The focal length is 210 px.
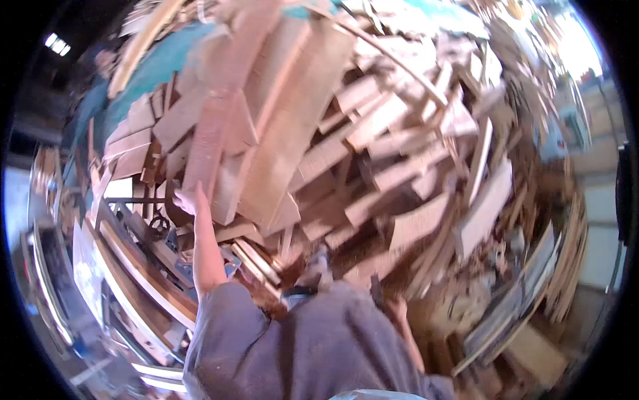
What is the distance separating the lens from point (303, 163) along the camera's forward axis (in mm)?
910

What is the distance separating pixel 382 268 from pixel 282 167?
81.2 cm

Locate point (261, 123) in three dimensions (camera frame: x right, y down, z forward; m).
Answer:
(-0.221, -0.259, 0.721)

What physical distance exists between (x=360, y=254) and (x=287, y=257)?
0.492m

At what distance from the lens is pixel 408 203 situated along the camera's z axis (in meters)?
1.208

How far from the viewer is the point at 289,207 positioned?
0.863 m

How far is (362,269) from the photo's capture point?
1.083m

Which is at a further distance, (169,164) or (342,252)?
(342,252)

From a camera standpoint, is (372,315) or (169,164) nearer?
(372,315)

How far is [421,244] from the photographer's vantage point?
1275 mm

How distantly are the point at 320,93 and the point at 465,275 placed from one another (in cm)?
154.8

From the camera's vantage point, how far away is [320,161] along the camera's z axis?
91.9cm

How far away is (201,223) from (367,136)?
76.8 cm

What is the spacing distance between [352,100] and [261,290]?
136.8 cm

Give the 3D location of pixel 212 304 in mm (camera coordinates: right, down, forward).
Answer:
(-182, 190, 277)

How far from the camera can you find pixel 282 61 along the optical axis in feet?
2.134

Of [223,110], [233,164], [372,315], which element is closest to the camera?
[372,315]

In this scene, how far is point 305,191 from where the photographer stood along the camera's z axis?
1247mm

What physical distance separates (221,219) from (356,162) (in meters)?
0.779

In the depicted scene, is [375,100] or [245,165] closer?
[245,165]

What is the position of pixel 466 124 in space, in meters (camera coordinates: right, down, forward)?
(0.842, -0.389, 0.907)

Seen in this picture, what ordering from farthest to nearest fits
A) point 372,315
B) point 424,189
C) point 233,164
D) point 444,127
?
point 424,189 > point 444,127 > point 233,164 > point 372,315

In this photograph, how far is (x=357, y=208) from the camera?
3.937 ft
